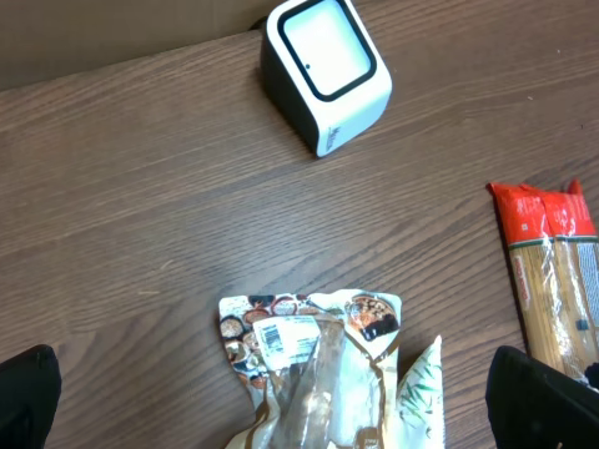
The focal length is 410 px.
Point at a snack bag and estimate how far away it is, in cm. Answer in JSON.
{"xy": [311, 344], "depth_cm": 31.3}
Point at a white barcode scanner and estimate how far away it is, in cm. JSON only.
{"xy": [322, 66], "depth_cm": 35.0}
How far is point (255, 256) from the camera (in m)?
0.374
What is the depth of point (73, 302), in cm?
34.8
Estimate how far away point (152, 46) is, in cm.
41.7
